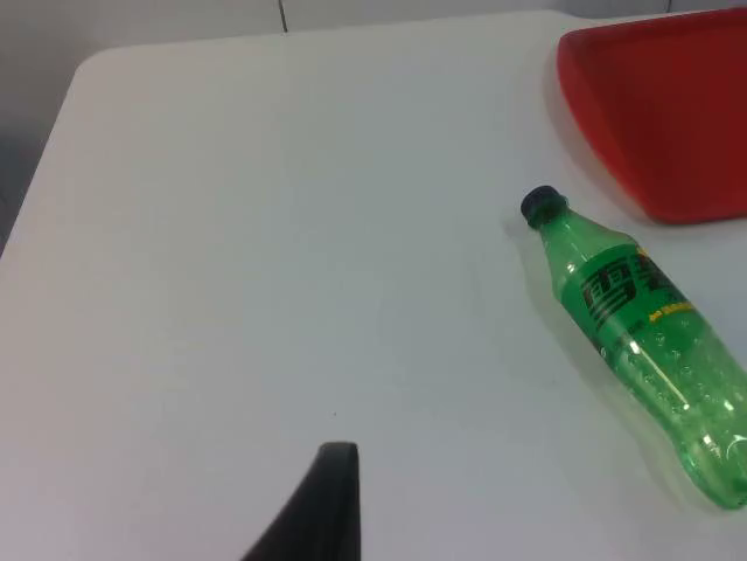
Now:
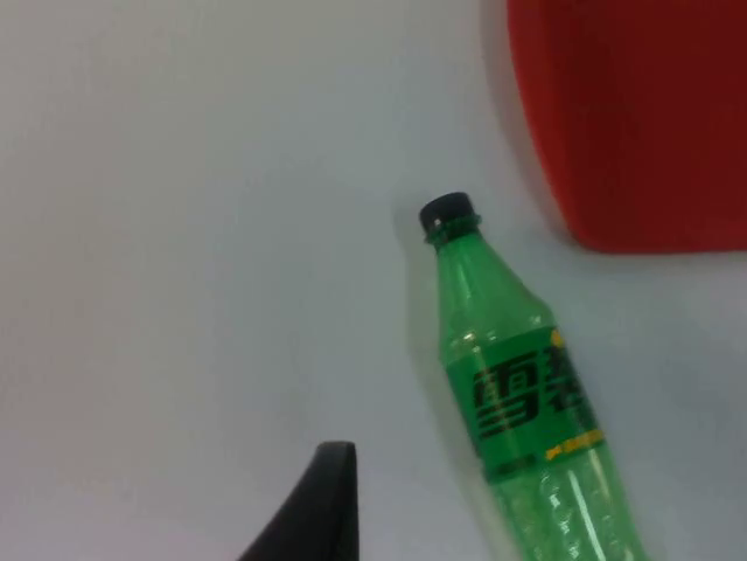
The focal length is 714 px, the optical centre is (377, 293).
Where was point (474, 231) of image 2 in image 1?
[564, 209]
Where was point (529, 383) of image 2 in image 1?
[624, 276]
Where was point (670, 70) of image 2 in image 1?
[703, 107]
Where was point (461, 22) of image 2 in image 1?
[532, 109]
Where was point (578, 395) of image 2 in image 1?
[668, 283]
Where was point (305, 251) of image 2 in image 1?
[441, 256]
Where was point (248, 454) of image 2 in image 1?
[419, 383]
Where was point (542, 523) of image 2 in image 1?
[660, 373]
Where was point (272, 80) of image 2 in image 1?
[402, 163]
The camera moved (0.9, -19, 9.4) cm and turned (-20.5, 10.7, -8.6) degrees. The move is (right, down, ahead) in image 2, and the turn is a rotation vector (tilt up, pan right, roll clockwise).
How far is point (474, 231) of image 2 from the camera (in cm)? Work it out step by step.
In image 1: (564, 209)
Lens distortion: small
With the camera's turn undone = (564, 209) rotated by (20.5, -10.7, 8.6) degrees = (469, -43)
Parallax in y = -43 - 231 = -274 px
Pixels from centre = -43 - 293 = -336 px
Depth = (focal length * move down - pixels from centre * move ahead) / parallax = (714 * (-19) - (-336) * 9.4) / (-274) = (-13566 - (-3158.4)) / (-274) = -10407.6 / (-274) = 38.0 cm
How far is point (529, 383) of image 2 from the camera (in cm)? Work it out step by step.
In image 1: (624, 276)
Lens distortion: small
With the camera's turn undone = (624, 276) rotated by (20.5, -10.7, 8.6) degrees = (512, 43)
Parallax in y = 43 - 383 = -340 px
Pixels from centre = 43 - 293 = -250 px
Depth = (focal length * move down - pixels from centre * move ahead) / parallax = (714 * (-19) - (-250) * 9.4) / (-340) = (-13566 - (-2350)) / (-340) = -11216 / (-340) = 33.0 cm
